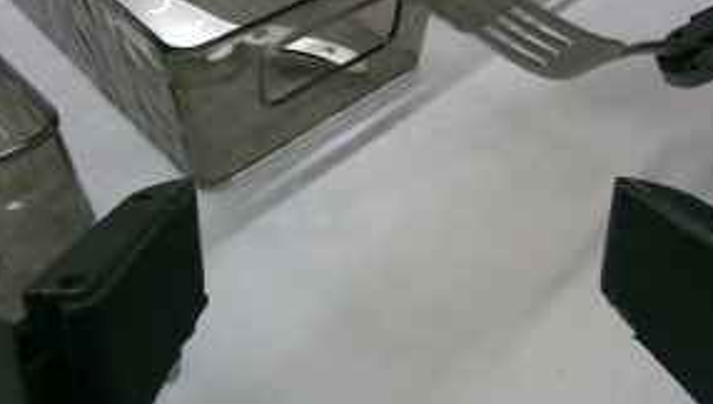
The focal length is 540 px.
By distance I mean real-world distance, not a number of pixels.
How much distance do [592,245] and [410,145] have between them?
96 millimetres

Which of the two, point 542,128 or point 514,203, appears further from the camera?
point 542,128

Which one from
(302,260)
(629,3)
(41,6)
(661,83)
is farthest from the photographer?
(629,3)

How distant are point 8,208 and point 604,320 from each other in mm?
215

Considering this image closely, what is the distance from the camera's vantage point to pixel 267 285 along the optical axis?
216mm

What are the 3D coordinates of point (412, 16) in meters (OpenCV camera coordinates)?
(0.029, -0.094, 0.268)

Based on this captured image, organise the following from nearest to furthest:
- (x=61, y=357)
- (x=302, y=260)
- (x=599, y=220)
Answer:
(x=61, y=357), (x=302, y=260), (x=599, y=220)

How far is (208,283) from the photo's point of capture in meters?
0.21

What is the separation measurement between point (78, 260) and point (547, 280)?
0.20 m

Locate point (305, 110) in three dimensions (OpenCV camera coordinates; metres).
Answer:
(-0.024, -0.043, 0.253)

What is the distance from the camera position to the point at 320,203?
24.3cm

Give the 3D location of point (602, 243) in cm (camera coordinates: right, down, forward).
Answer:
(11.0, 1.8, 24.2)

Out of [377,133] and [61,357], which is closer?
[61,357]

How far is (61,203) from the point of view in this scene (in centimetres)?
17.4

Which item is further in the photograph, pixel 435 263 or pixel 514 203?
pixel 514 203

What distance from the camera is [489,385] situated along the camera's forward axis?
0.20 meters

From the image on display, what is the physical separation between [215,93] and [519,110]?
0.17m

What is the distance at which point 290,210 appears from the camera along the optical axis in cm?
24.0

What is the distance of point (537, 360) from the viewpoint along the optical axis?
0.20 metres

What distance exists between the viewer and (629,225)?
89 mm

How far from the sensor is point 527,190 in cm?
25.8

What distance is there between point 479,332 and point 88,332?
17.0 cm

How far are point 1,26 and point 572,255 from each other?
1.074ft
